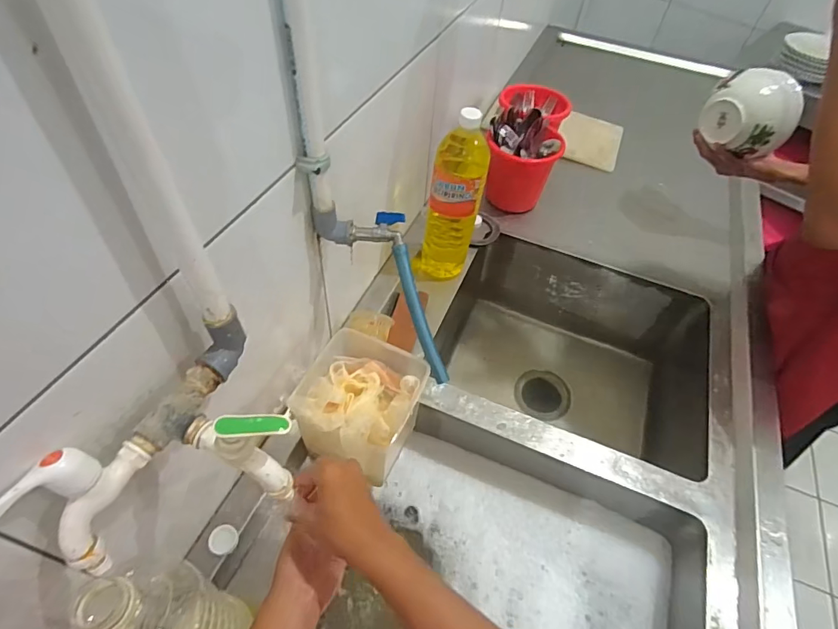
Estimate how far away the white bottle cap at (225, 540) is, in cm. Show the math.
Endpoints: (223, 523), (223, 556)
True size: about 3.9 cm
Apparent size = 556 - 523 = 33 px
Focal length: about 460 px
Depth = focal length * true size / apparent size = 460 * 3.9 / 33 = 54.4 cm
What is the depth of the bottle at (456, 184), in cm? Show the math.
Endpoints: (472, 107), (437, 281)
True size: about 30.1 cm
Apparent size = sqrt((472 - 437)^2 + (281 - 107)^2) = 177 px
Depth = focal length * true size / apparent size = 460 * 30.1 / 177 = 78.2 cm
